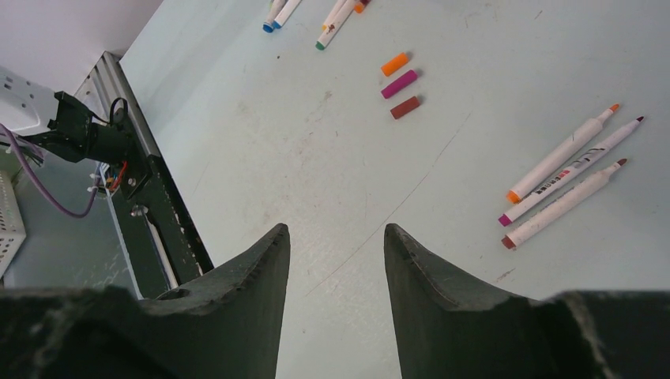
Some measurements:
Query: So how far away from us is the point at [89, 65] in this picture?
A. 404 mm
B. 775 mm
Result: B
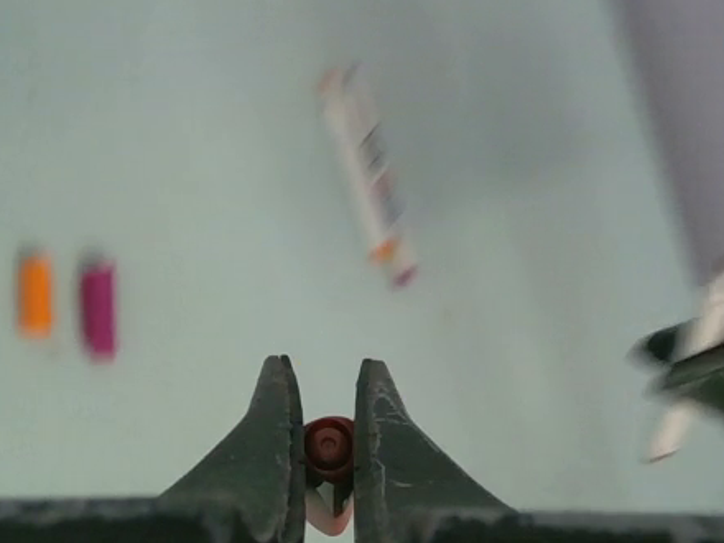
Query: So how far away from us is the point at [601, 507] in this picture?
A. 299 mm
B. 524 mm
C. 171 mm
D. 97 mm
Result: B
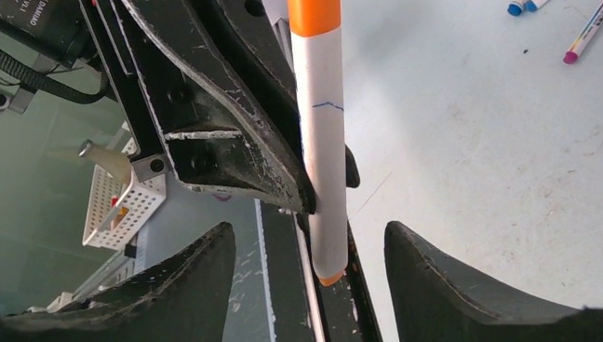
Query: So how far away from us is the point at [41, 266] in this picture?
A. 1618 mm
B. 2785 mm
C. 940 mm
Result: A
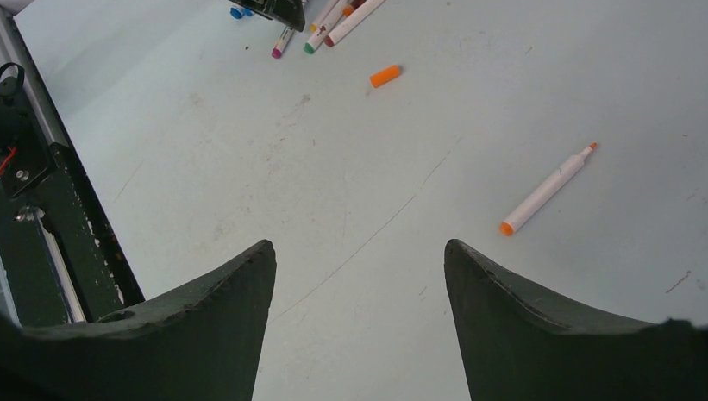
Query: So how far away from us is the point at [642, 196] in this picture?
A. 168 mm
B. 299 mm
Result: B
